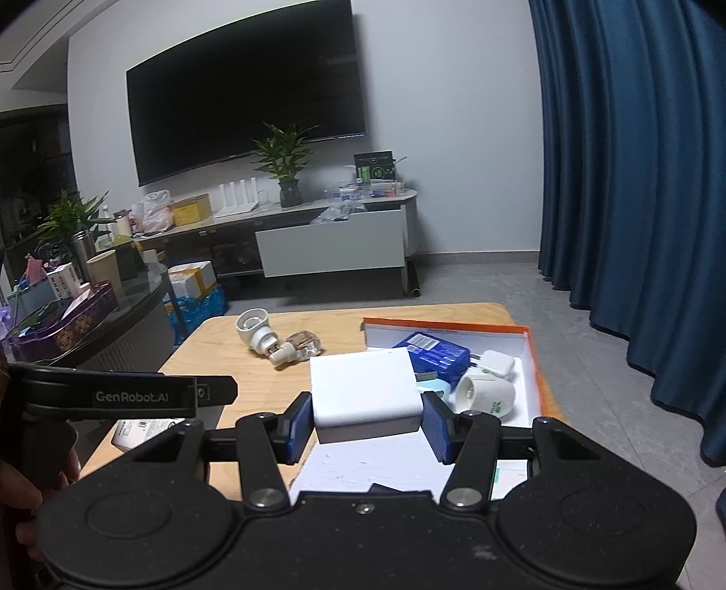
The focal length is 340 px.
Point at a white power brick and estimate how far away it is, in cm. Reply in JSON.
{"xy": [365, 386], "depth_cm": 12.9}
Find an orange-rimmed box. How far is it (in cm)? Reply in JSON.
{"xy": [533, 359], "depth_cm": 33.3}
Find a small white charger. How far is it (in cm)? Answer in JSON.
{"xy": [495, 363], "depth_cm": 35.6}
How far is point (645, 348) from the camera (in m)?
0.782
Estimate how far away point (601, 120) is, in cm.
82.9
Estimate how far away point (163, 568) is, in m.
0.033
